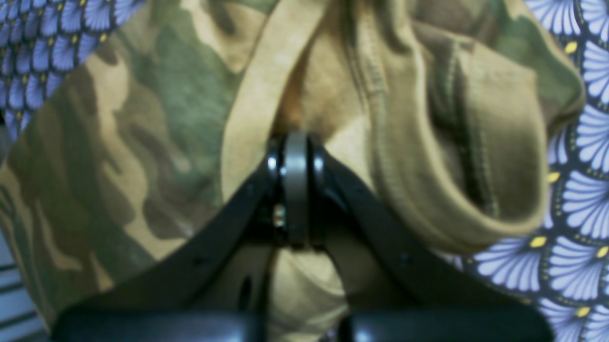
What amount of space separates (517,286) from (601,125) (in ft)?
0.23

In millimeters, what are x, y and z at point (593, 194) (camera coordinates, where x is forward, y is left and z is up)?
(99, -112, -9)

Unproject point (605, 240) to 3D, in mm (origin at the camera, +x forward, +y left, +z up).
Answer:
(99, -117, -27)

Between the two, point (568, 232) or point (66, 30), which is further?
point (66, 30)

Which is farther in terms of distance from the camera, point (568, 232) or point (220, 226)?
point (568, 232)

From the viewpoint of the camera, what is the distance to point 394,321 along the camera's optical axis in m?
0.04

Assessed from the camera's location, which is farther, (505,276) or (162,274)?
(505,276)

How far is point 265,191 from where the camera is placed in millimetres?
84

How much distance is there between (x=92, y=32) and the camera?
0.547 feet

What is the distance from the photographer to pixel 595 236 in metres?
0.10

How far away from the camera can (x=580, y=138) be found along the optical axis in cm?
10.0

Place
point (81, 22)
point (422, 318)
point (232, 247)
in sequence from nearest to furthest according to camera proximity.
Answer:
point (422, 318) → point (232, 247) → point (81, 22)

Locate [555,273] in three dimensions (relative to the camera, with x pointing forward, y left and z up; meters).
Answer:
(0.104, -0.102, -0.042)

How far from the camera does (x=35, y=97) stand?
0.598 feet

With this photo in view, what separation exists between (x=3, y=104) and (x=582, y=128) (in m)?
0.35

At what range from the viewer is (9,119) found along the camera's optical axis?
19.5cm

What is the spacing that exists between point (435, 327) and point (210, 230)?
53 mm

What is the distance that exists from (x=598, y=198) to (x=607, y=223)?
0.034 ft

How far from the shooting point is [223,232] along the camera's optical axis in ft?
0.22

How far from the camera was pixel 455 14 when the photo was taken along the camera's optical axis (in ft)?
0.34

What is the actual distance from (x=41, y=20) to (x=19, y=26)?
0.080 feet

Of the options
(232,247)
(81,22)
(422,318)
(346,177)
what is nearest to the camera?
(422,318)
